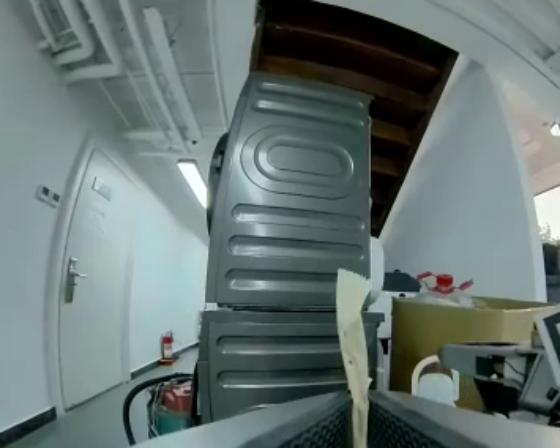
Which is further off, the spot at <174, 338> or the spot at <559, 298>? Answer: The spot at <174, 338>
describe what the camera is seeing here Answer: A white indoor space with two stacked grey ribbed panels that look like appliance sides under a wooden staircase, a white door on the left and a cardboard box of items on the right.
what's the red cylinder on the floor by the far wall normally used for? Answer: It's a fire extinguisher, used for putting out small fires.
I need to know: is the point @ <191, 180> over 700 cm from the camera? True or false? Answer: False
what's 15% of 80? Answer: 15% of 80 is 12.
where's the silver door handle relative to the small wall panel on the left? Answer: below it and to the right
